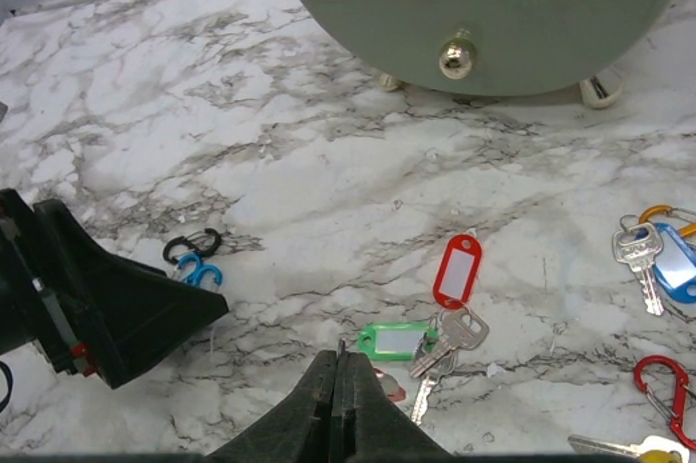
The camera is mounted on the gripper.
(1) Measuring each object's horizontal distance from the right edge of the image, which is closer, the red tag at <461, 260> or the red carabiner?
Solution: The red carabiner
(2) In image pixel coordinates, with x growing rightward, does the red carabiner have a larger x value than the red tag at <461, 260>?
Solution: Yes
(3) If the green tag at <390, 340> stays put and the blue-tagged key at <684, 276> is nudged so they touch, which way is the blue-tagged key at <684, 276> nudged, left or right, as the camera sees it?
Solution: Left
(4) Someone behind the camera has a finger on the blue-tagged key at <684, 276>. Should I tell them to slide it left or right to reach the green tag at <390, 340>?
Solution: Left
